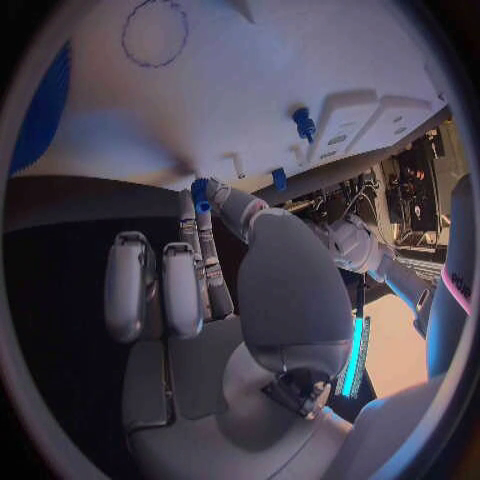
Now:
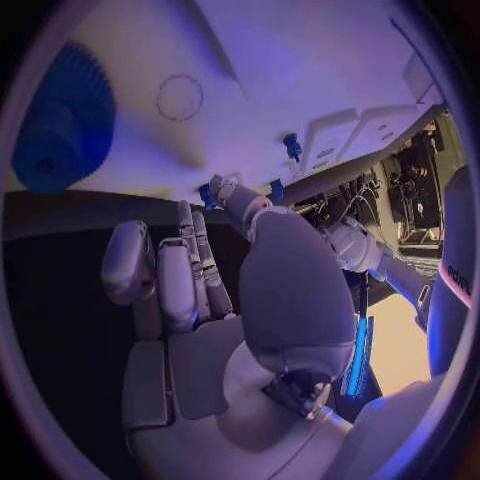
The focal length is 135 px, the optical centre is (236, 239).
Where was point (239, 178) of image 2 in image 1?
[237, 161]
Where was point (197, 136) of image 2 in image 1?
[182, 95]
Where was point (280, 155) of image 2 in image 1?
[288, 134]
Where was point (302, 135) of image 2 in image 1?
[316, 111]
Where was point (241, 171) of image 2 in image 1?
[240, 152]
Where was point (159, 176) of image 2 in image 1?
[136, 153]
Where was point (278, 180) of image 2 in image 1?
[281, 169]
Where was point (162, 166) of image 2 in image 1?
[138, 139]
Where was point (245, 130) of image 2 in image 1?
[247, 93]
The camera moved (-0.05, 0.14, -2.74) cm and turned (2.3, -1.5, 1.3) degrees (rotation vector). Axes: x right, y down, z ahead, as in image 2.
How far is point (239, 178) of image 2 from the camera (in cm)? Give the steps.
Match in image 1: (237, 161)
Lens distortion: too large to triangulate
Depth ≈ 16.6 cm
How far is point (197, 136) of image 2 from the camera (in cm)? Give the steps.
Match in image 1: (182, 95)
Lens distortion: too large to triangulate
Depth ≈ 7.9 cm
